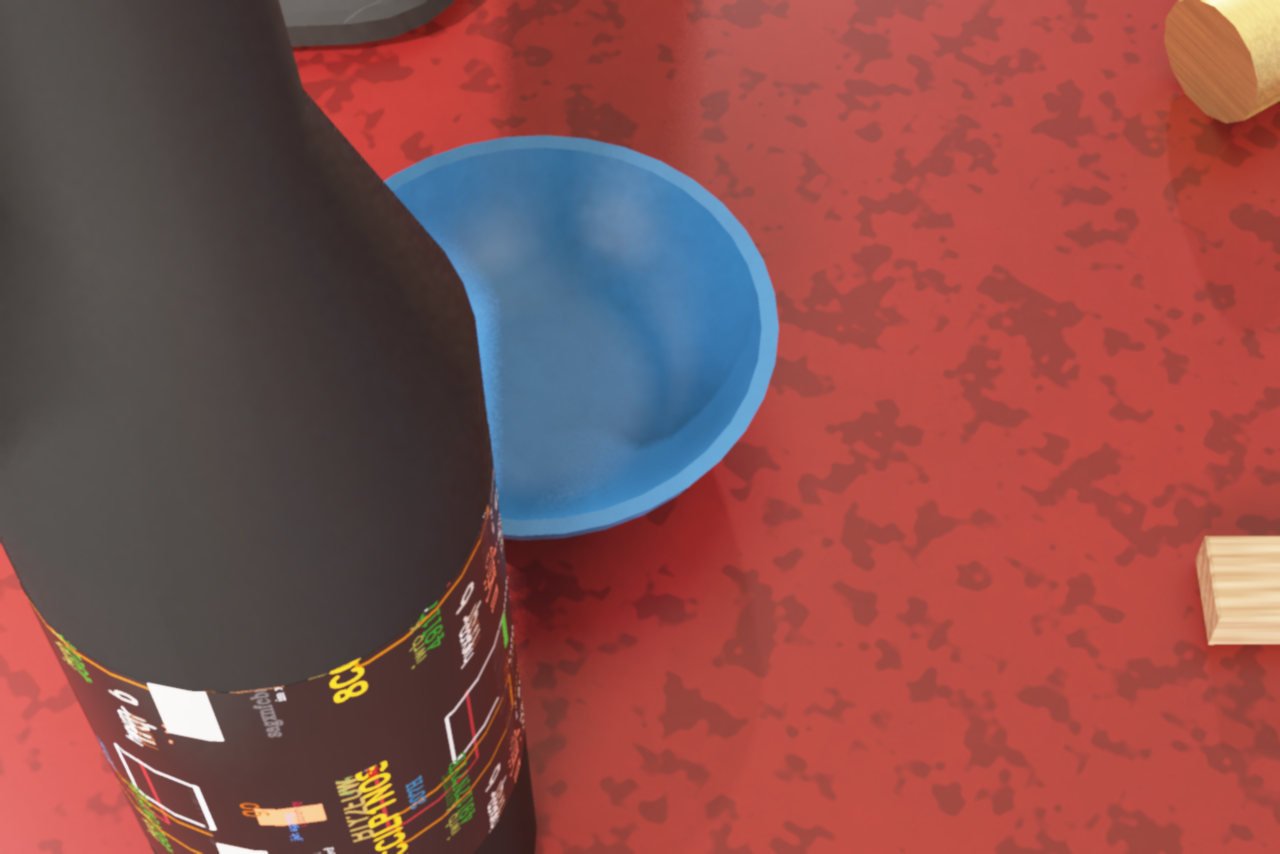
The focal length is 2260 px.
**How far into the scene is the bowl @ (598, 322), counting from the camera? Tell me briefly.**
The bowl @ (598, 322) sits about 42.5 centimetres away.

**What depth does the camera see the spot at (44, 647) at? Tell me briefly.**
About 39.3 centimetres from the camera.

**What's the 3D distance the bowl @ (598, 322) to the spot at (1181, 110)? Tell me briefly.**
Roughly 13.0 centimetres.

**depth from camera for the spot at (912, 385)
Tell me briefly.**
Roughly 42.1 centimetres from the viewpoint.

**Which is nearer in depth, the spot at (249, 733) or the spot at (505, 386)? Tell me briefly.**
It looks like the spot at (249, 733) is nearer.

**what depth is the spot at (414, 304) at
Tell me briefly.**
I'd estimate 24.3 centimetres.

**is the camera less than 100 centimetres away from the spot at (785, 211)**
Yep

